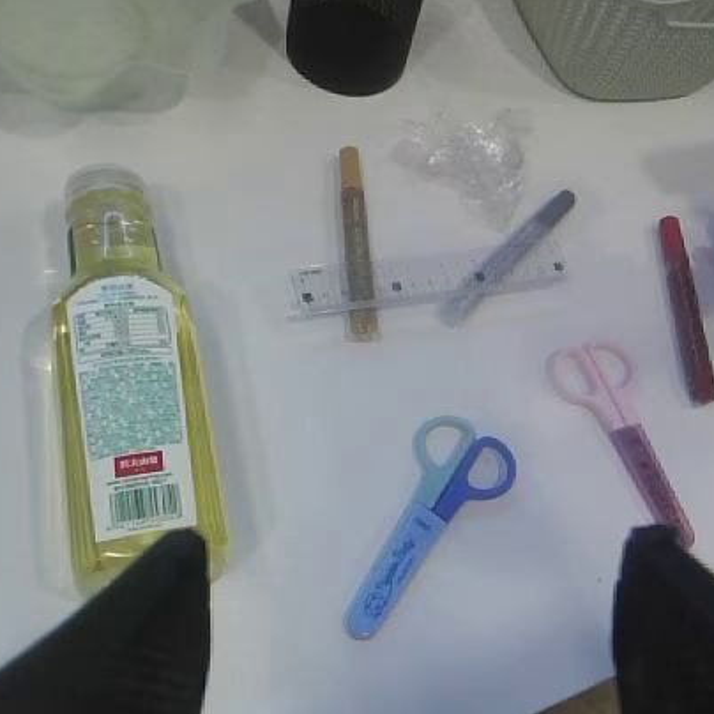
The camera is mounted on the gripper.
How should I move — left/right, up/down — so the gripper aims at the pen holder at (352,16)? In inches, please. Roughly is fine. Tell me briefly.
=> Adjust 1in to the left and 3in up.
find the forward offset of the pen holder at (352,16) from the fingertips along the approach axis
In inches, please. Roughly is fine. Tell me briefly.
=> 17in.
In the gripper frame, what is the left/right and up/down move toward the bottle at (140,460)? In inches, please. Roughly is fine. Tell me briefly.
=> Go 4in to the left and 3in down.
